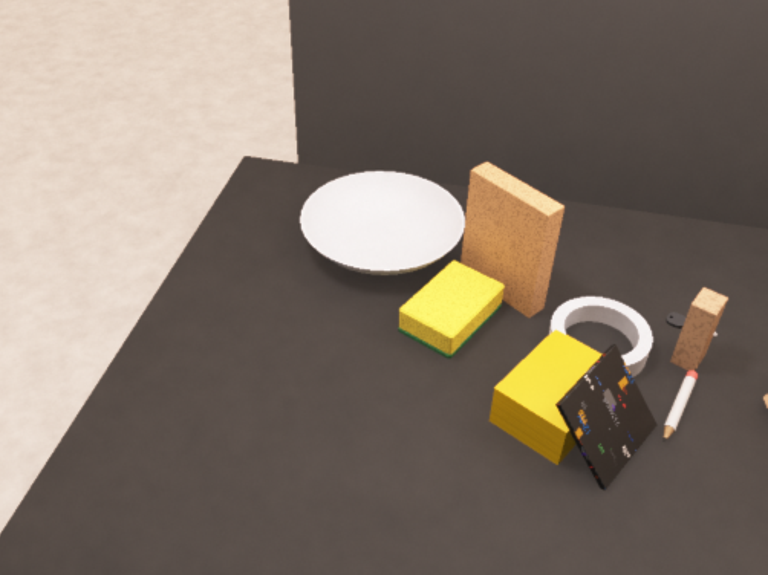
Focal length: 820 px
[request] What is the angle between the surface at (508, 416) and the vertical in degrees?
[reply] approximately 0 deg
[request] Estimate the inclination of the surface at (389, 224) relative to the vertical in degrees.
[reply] approximately 89 deg
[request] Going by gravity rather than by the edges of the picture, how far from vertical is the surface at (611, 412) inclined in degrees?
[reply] approximately 42 deg
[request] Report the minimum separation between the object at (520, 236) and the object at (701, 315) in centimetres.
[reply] approximately 14.1 cm
